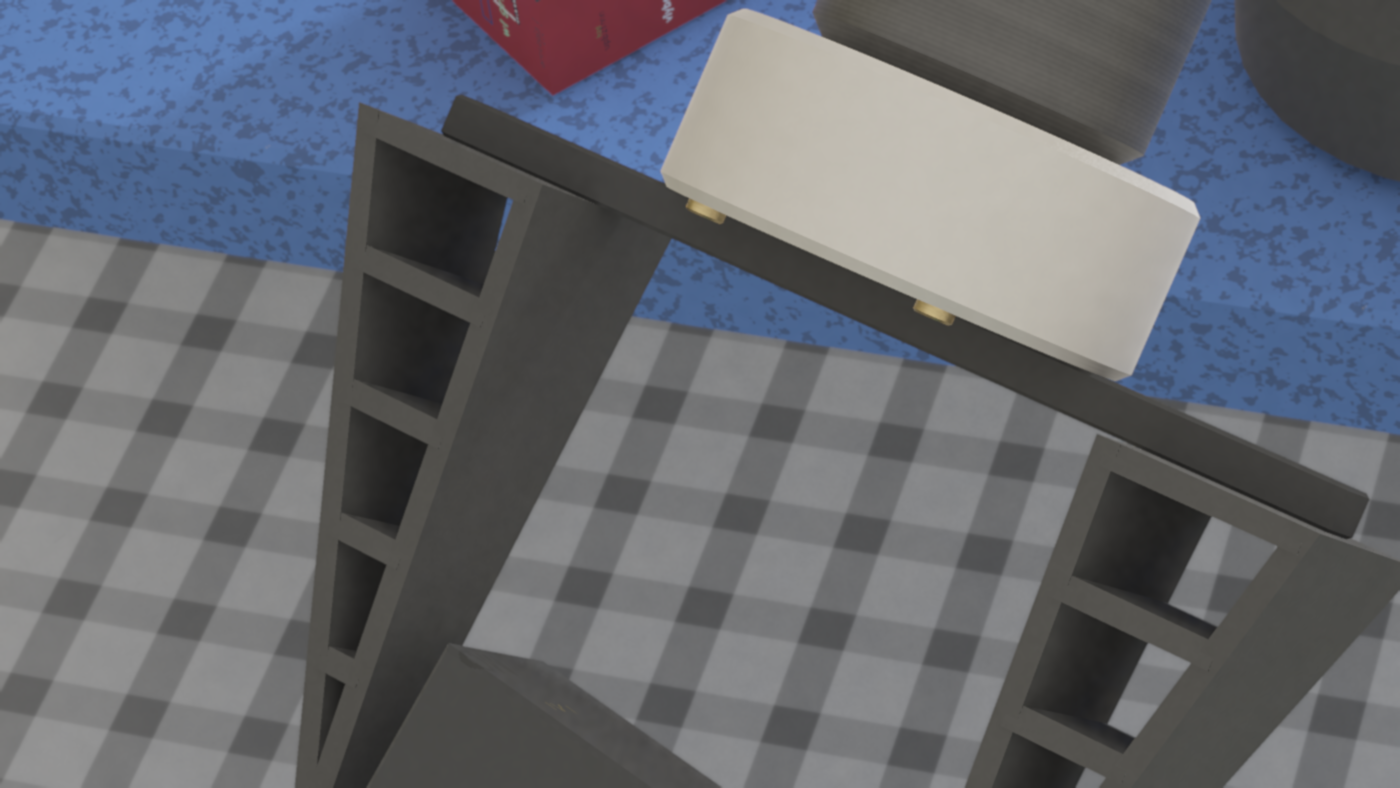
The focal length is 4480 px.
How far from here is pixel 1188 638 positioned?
20.36 inches

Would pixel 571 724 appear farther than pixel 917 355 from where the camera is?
No

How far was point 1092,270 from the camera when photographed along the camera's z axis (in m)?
0.53

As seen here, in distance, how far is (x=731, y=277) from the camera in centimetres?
79.2

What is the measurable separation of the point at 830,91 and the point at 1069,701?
79 millimetres

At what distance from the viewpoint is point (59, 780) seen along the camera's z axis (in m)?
1.77

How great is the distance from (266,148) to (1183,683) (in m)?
0.33

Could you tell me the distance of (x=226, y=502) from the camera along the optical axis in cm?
185.9

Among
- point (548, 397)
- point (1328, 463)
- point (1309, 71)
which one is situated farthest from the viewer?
point (1328, 463)

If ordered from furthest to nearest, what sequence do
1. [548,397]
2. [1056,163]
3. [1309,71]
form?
[1309,71] → [548,397] → [1056,163]

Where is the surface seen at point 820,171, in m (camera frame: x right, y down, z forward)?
(0.014, -0.026, 0.529)

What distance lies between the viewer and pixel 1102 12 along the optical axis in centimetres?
53.6

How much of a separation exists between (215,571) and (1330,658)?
1.32 metres

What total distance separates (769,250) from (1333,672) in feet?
3.96

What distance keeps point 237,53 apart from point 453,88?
4.3 cm

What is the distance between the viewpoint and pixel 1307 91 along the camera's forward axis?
0.77 meters

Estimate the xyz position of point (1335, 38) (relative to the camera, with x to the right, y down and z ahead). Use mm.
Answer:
(107, -60, 752)

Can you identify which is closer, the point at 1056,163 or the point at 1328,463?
the point at 1056,163

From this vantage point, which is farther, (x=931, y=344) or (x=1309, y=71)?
(x=1309, y=71)

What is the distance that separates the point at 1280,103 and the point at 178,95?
0.20m

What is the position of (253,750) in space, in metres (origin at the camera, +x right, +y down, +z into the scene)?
(-0.176, 0.141, 1.766)

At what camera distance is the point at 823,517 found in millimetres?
1820

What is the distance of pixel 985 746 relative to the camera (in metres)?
0.53
